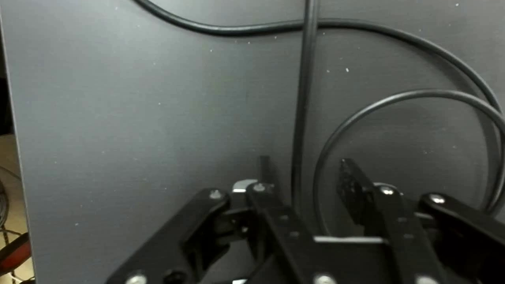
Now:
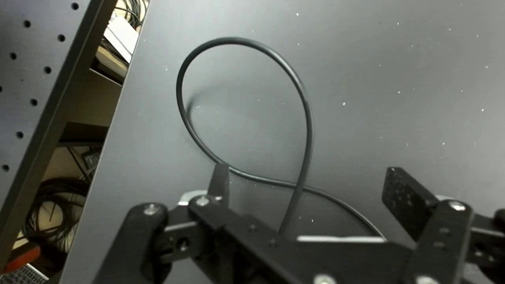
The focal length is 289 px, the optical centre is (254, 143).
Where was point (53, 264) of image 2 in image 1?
hidden
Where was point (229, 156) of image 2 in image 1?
[195, 9]
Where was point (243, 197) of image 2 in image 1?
[237, 65]
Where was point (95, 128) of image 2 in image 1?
hidden
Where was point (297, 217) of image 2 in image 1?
[324, 71]
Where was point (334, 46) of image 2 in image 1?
out of view
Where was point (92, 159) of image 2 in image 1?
hidden
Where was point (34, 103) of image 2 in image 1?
out of view
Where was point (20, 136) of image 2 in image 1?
out of view
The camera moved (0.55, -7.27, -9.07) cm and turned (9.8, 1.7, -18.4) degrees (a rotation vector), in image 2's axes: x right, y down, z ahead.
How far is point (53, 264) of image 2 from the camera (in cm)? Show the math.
In image 1: hidden, so can't triangulate
Depth: about 100.2 cm
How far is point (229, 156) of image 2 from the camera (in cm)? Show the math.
In image 1: (195, 9)
Lens distortion: small
Without the rotation = (195, 9) rotated by (-9.8, -1.7, 18.4) degrees = (225, 52)
Shift in y = 52 - 156 = -104 px
Pixels from centre = 52 - 143 = -91 px
Depth = (focal length * move down - pixels from centre * move ahead) / shift = (289 * (-7.27) - (-91) * (-9.07)) / (-104) = (-2101.03 - 825.37) / (-104) = -2926.4 / (-104) = 28.1 cm
